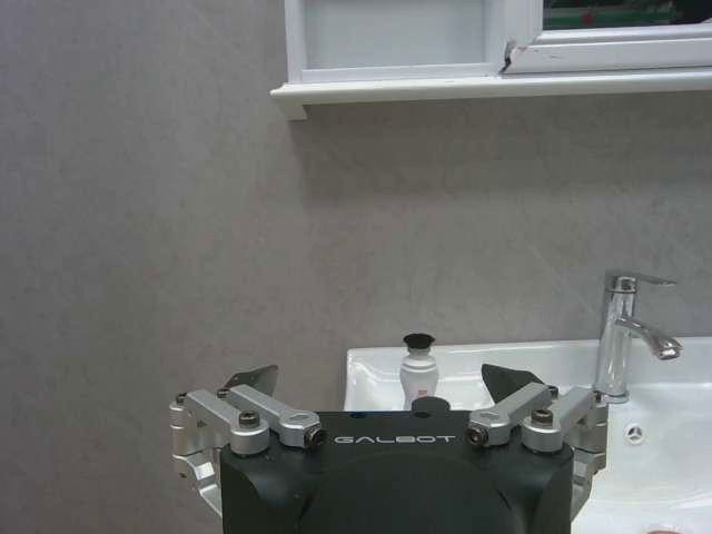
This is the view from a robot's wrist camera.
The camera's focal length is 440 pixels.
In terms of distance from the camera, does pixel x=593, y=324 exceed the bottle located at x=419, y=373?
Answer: Yep.
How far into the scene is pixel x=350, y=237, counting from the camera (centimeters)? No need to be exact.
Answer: Around 69 centimeters.
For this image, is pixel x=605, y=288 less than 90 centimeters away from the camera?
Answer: Yep.
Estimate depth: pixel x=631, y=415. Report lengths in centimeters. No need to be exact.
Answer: 60 centimeters, roughly.
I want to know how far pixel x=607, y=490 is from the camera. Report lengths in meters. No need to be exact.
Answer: Approximately 0.57 meters.
